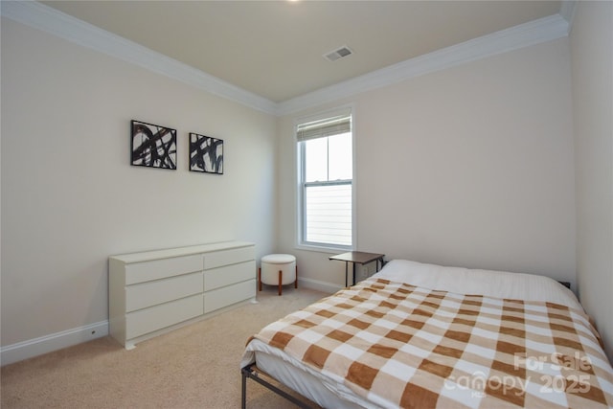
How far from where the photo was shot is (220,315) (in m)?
2.96

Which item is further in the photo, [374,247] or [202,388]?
[374,247]

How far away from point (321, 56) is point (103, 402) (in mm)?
3270

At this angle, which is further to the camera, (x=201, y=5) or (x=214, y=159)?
(x=214, y=159)

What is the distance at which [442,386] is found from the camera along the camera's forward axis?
1024mm

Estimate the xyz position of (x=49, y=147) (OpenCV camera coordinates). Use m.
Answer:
(-2.06, -0.45, 2.21)

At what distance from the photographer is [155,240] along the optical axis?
9.34 feet

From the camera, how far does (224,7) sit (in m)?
2.15

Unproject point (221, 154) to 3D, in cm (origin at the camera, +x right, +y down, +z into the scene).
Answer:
(-106, -62, 346)

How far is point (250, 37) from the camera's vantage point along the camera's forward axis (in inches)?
100.0

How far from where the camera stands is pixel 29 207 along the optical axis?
212 cm

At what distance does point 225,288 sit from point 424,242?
2208 millimetres

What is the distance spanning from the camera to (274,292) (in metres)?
3.70

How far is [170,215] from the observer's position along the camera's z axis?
297 centimetres

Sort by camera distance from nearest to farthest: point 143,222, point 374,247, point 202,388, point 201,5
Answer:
point 202,388
point 201,5
point 143,222
point 374,247

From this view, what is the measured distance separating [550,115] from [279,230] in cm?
334

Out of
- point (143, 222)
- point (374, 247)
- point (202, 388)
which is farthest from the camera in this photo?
point (374, 247)

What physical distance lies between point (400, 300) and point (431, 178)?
145 cm

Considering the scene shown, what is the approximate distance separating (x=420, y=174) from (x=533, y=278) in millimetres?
1322

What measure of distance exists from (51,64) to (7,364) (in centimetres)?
229

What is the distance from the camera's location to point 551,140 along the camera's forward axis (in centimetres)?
231

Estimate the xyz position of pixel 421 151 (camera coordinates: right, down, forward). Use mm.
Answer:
(1234, -563, 2957)

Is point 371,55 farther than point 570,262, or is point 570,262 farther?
point 371,55
